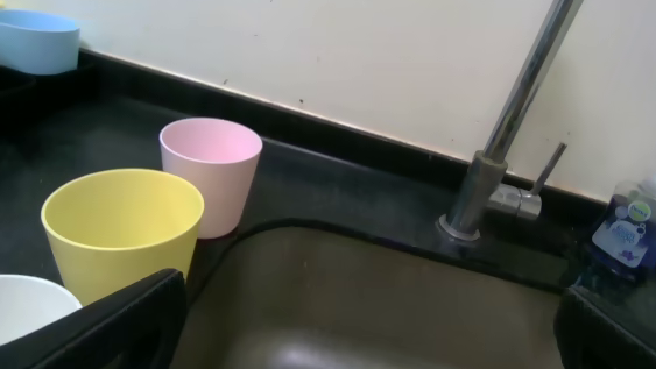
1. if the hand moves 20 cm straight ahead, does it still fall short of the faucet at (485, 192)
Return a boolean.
True
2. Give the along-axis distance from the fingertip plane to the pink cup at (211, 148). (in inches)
9.1 in
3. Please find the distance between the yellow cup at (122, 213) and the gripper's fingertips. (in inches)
8.9 in
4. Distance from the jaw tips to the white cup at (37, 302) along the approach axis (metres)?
0.068 m
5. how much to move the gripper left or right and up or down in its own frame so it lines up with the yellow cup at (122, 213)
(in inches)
Left 6.6 in, down 2.8 in
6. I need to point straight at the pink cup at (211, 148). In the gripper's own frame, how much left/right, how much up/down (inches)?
Left 5.8 in, down 2.8 in
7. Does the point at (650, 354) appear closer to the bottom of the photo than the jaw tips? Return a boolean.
True
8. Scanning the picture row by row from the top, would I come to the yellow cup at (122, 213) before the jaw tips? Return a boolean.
True
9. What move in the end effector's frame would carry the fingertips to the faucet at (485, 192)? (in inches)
Right 4.8 in, down 6.0 in, forward 11.5 in
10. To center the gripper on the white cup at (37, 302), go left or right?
Left
